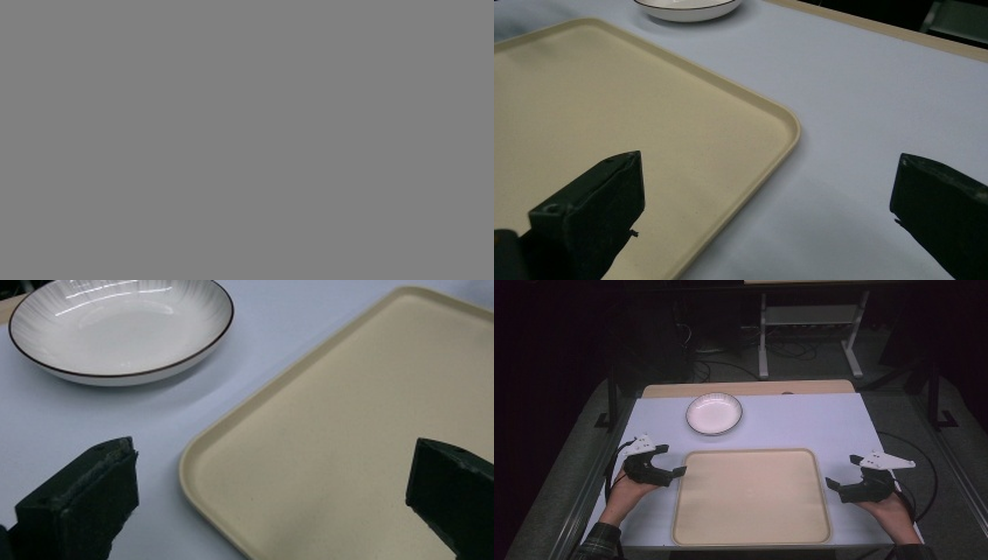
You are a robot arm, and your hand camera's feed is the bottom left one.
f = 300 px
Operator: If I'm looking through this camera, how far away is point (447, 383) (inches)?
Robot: 10.5 in
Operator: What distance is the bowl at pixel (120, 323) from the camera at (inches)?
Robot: 11.6 in
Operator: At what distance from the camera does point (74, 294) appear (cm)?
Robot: 29.4 cm
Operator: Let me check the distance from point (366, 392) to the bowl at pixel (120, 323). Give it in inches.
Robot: 9.4 in
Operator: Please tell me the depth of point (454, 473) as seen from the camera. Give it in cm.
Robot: 7.7 cm
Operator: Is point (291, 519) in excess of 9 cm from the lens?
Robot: yes
